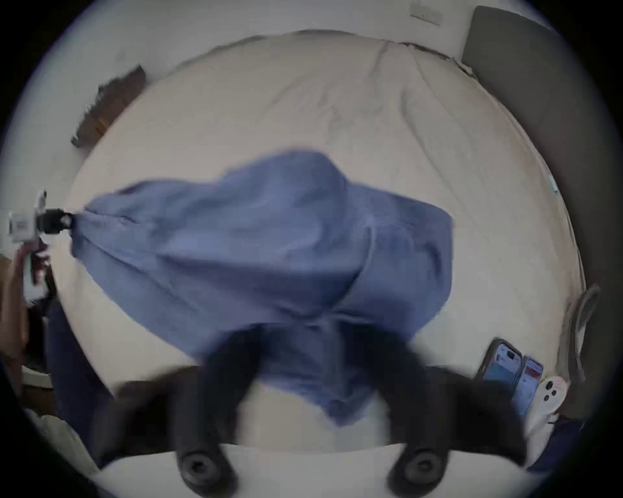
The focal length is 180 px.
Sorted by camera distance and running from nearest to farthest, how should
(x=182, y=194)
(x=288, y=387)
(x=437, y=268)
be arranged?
(x=288, y=387) → (x=437, y=268) → (x=182, y=194)

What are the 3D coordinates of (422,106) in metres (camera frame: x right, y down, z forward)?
(0.189, -0.244, 0.213)

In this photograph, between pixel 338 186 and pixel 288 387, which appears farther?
pixel 338 186

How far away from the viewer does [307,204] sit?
0.622ft

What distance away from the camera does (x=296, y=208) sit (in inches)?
7.46

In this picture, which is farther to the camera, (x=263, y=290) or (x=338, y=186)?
(x=338, y=186)

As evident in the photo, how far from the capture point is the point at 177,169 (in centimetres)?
19.8

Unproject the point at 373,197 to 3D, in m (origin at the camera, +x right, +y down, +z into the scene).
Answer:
(0.063, -0.052, 0.175)

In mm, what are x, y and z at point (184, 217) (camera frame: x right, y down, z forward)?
(-168, -43, 205)

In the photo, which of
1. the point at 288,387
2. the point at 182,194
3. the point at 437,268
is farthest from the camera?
the point at 182,194

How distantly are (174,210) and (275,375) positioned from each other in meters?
0.242

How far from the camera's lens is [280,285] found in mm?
176

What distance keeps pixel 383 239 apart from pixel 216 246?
6.99 inches

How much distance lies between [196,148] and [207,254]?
0.519 ft

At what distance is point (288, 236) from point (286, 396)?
0.519 feet

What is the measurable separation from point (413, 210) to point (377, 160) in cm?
6.7

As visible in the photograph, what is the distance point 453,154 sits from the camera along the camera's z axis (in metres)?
0.177

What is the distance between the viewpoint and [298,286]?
174 mm

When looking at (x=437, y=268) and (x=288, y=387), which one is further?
(x=437, y=268)

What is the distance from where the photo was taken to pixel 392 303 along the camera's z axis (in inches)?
6.61

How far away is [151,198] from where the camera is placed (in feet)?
0.598

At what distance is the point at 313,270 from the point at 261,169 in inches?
5.46

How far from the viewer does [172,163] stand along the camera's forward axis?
0.667 ft
